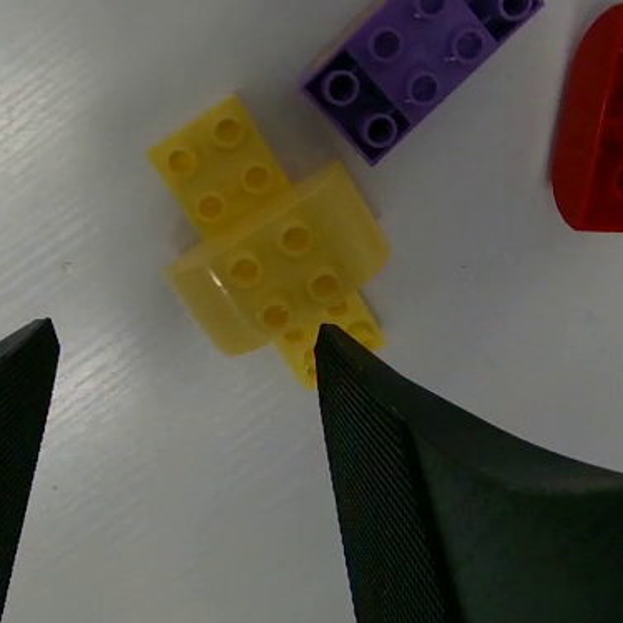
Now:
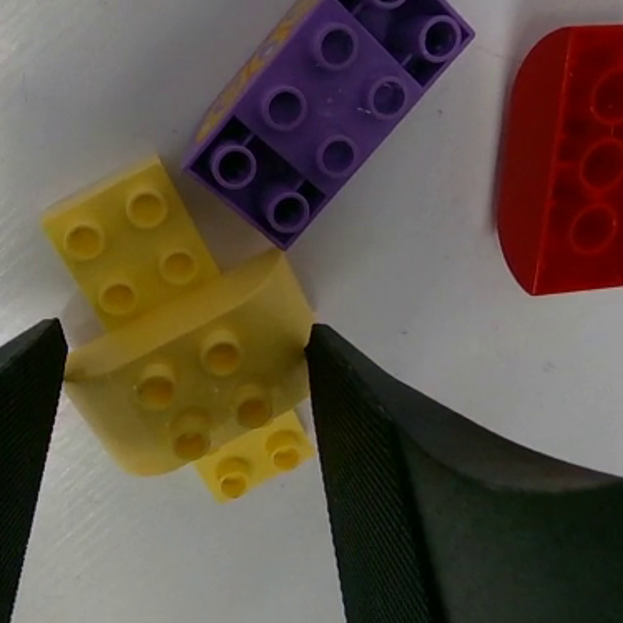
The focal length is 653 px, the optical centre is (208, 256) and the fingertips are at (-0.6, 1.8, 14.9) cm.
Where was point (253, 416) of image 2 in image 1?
[326, 290]
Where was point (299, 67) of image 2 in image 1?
[401, 14]
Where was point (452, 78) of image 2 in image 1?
[523, 44]
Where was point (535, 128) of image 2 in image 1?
[590, 88]
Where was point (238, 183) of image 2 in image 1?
[343, 102]
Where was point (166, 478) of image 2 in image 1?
[254, 355]
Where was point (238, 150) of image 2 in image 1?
[346, 75]
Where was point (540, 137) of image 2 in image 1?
[593, 94]
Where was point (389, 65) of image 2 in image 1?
[472, 21]
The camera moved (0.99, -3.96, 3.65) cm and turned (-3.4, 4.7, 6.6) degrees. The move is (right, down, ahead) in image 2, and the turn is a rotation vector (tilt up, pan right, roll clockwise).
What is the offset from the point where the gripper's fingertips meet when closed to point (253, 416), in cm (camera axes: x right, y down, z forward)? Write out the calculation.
In image 1: (326, 290)
Lens distortion: small
Corrected for the turn = (326, 290) rotated by (3.4, -4.7, -6.6) degrees = (272, 241)
Shift in y = 241 - 416 = -175 px
Pixels from centre = 241 - 256 = -15 px
Depth = (focal length × move down - pixels from centre × move ahead) / shift = (653 × (-3.96) - (-15) × 3.65) / (-175) = (-2585.88 - (-54.75)) / (-175) = -2531.13 / (-175) = 14.5 cm
Right of the camera = (x - centre x) × depth / focal length = (253 - 208) × 14.5 / 653 = 1.0 cm
Down from the camera = (y - centre y) × depth / focal length = (416 - 256) × 14.5 / 653 = 3.6 cm
Offset = (right, down, depth) - fingertips = (1.0, 3.6, 14.5) - (-0.6, 1.8, 14.9) = (1.6, 1.8, -0.4) cm
Would the fingertips close on that exact spot? yes
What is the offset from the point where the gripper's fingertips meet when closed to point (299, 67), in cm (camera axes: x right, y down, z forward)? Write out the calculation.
In image 1: (401, 14)
Lens distortion: small
Corrected for the turn = (401, 14) rotated by (3.4, -4.7, -6.6) degrees = (317, -44)
Shift in y = -44 - 67 = -111 px
Pixels from centre = -44 - 256 = -300 px
Depth = (focal length × move down - pixels from centre × move ahead) / shift = (653 × (-3.96) - (-300) × 3.65) / (-111) = (-2585.88 - (-1095)) / (-111) = -1490.88 / (-111) = 13.4 cm
Right of the camera = (x - centre x) × depth / focal length = (299 - 208) × 13.4 / 653 = 1.9 cm
Down from the camera = (y - centre y) × depth / focal length = (67 - 256) × 13.4 / 653 = -3.9 cm
Offset = (right, down, depth) - fingertips = (1.9, -3.9, 13.4) - (-0.6, 1.8, 14.9) = (2.5, -5.7, -1.5) cm
Would the fingertips close on that exact spot? no
